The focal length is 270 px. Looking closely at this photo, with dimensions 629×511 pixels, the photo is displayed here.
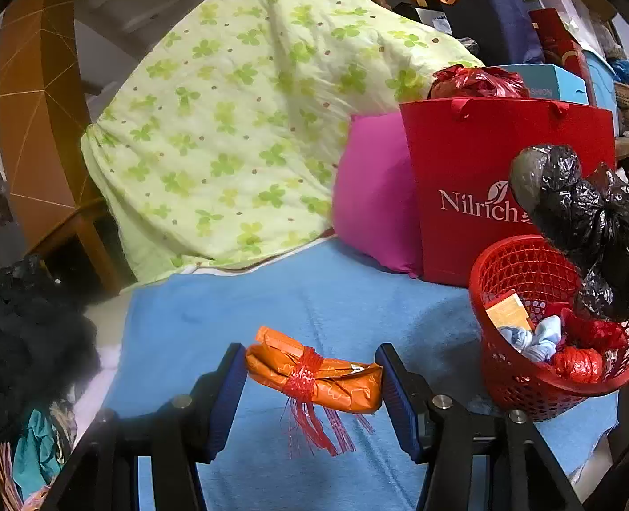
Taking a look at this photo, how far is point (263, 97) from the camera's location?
91.6 centimetres

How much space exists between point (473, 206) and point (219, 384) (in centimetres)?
38.6

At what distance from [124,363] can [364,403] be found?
2.249ft

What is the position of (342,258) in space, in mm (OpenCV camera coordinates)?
(72, 7, 696)

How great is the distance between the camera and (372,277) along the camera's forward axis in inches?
22.05

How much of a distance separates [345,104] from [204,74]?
0.599 metres

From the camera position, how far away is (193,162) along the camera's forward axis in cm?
93.3

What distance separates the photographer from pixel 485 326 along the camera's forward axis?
0.199 meters

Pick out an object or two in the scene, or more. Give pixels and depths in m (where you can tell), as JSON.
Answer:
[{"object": "bag", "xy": [585, 214]}, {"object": "blue towel", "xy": [265, 294], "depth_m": 0.632}]

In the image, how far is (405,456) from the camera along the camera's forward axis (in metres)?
0.222

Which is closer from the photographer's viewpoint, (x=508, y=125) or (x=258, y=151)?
(x=508, y=125)

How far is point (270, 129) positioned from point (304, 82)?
0.260 m

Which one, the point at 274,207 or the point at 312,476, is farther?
the point at 274,207

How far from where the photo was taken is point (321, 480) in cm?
22.3

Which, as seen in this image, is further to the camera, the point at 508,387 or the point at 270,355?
the point at 508,387

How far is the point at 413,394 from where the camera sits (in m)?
0.077

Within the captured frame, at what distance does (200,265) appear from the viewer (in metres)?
0.785

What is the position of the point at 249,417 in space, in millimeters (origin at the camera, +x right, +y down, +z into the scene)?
(-92, 227, 327)
